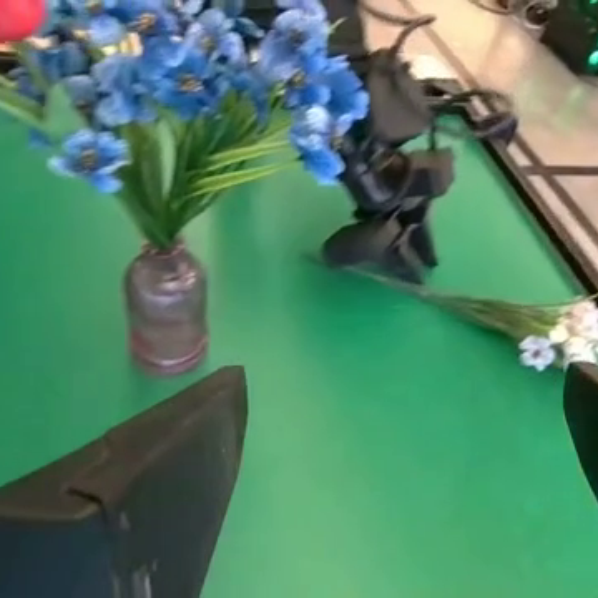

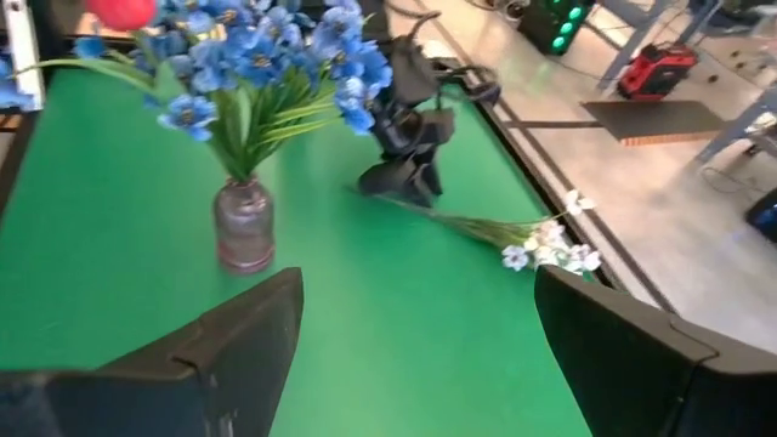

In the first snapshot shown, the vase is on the left.
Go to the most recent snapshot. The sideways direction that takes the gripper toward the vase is left.
